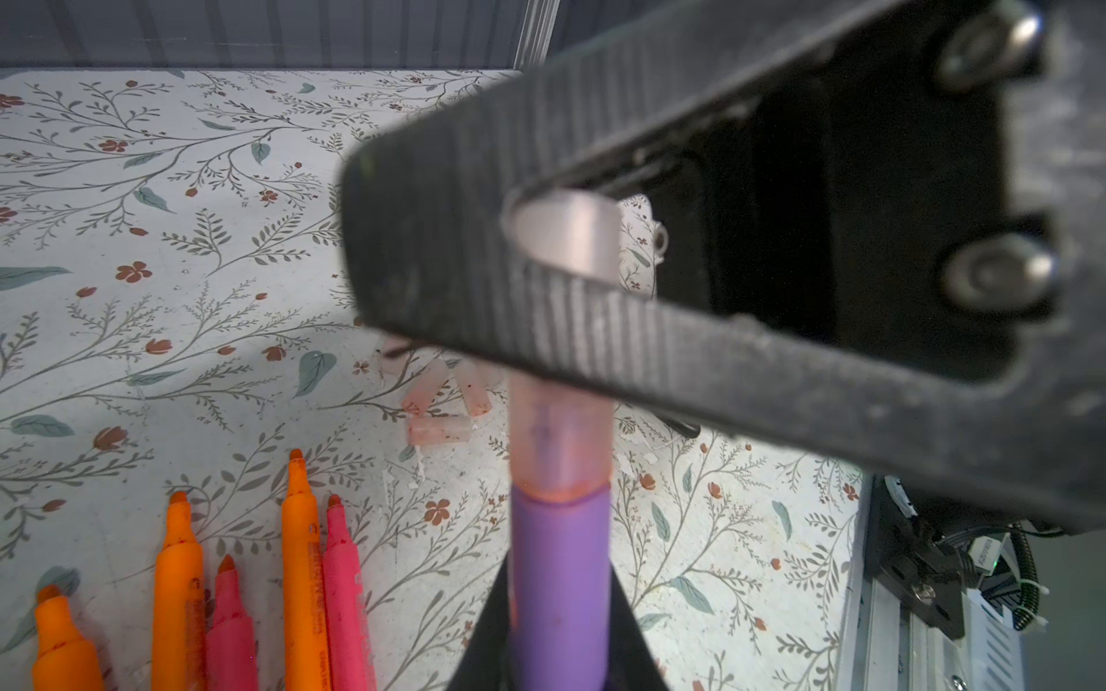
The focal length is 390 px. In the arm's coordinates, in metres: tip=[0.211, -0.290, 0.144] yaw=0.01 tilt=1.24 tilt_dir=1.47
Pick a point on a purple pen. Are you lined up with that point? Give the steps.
Purple pen: pixel (560, 574)
Going straight down, the gripper lands at: (468, 644)
Error right in the picture: about -0.015 m (measured in the arm's xy plane; from this camera angle, the point appears right of the landing spot)
Error up in the picture: about -0.015 m (measured in the arm's xy plane; from this camera angle, the point appears above the landing spot)
Picture right, in the arm's axes = (cos(yaw), sin(yaw)) = (cos(0.01), sin(0.01)) = (1.000, 0.010)
Picture up, in the arm's axes = (-sin(yaw), cos(yaw)) = (-0.010, 1.000)
Move = error right * picture right + error up * picture up = -0.015 * (1.000, 0.010) + (-0.015) * (-0.010, 1.000) = (-0.015, -0.015) m
Target = tip + move = (0.211, -0.290) + (-0.015, -0.015) = (0.196, -0.305) m
Length of the move = sqrt((-0.015)^2 + (-0.015)^2) = 0.021 m
Lined up (within 0.02 m)? 0.021 >= 0.02, so no
